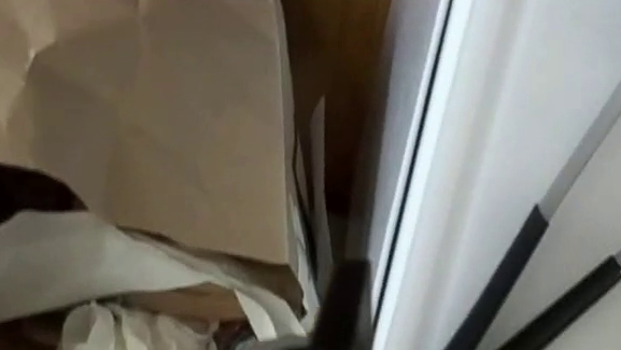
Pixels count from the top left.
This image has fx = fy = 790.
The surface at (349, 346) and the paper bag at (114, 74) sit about 16.4 in from each other.
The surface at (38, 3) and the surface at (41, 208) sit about 5.7 in from each other.
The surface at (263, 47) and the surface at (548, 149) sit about 13.0 in from each other.
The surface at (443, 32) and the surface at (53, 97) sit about 8.8 in from each other.
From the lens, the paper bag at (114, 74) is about 20.2 in away.
